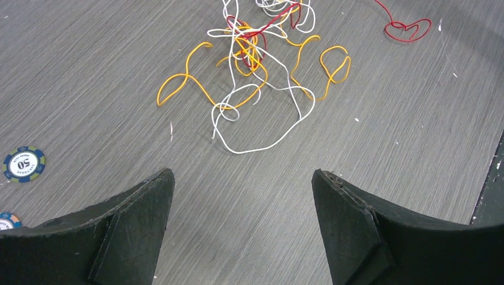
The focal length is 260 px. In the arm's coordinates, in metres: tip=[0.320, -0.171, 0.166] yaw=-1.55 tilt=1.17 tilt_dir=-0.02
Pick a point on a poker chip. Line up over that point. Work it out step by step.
Poker chip: at (24, 164)
Going straight down, the gripper lands at: (235, 198)
Offset right in the picture ≈ -0.231 m
Offset up in the picture ≈ 0.034 m
Picture right, in the arm's axes = (cos(yaw), sin(yaw)) = (cos(-1.55), sin(-1.55)) = (0.021, -1.000)
Picture up, in the arm's axes = (-sin(yaw), cos(yaw)) = (1.000, 0.021)
Move = offset right * picture right + offset up * picture up = -0.231 * (0.021, -1.000) + 0.034 * (1.000, 0.021) = (0.029, 0.232) m
New position = tip + move = (0.320, -0.171) + (0.029, 0.232) = (0.349, 0.061) m
Length of the move = sqrt(0.029^2 + 0.232^2) = 0.234 m
Lined up to begin with (within 0.02 m)? 0.234 >= 0.02, so no
